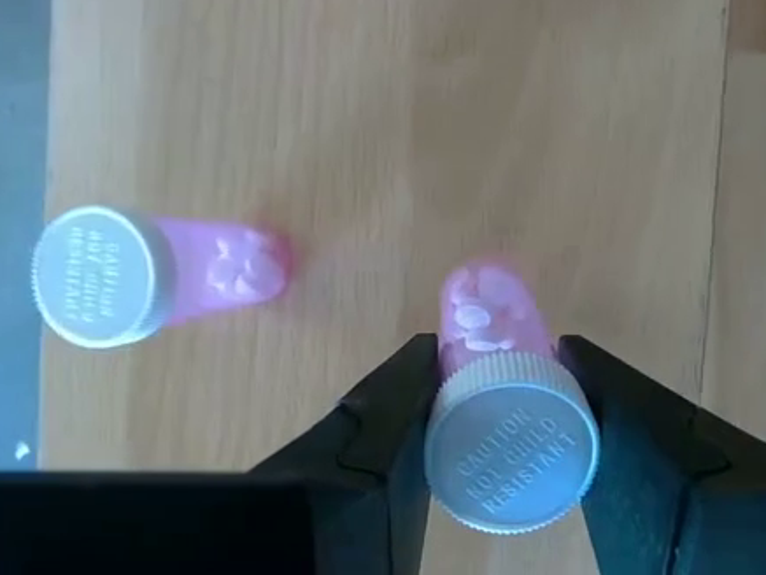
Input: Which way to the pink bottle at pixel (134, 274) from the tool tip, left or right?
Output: left
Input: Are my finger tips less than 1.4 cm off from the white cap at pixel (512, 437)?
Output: no
